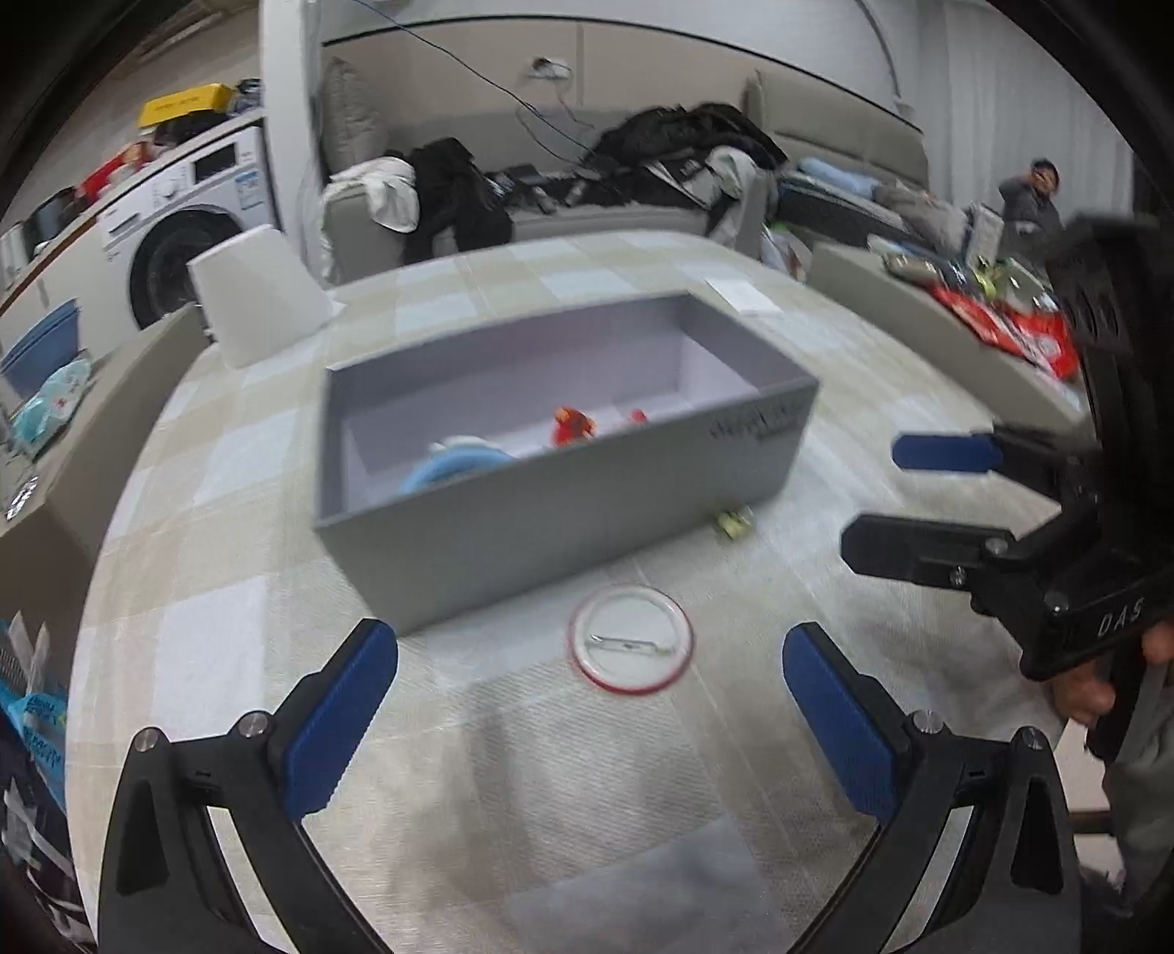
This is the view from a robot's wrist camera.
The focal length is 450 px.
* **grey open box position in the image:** 558,514
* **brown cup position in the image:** no brown cup in this image
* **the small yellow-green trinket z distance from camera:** 18.3 cm
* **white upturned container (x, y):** 254,294
